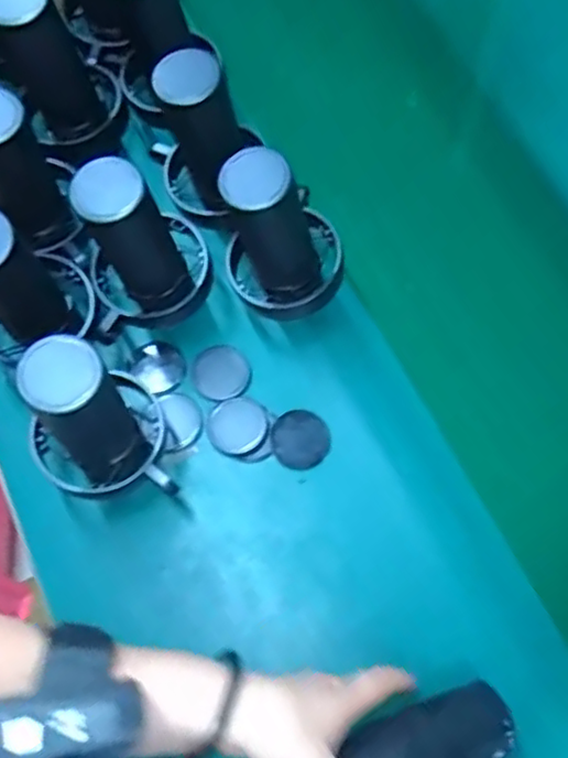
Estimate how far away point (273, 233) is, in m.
0.485
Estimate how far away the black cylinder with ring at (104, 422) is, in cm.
48.8
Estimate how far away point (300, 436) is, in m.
0.574
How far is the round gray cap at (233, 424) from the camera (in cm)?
58.0
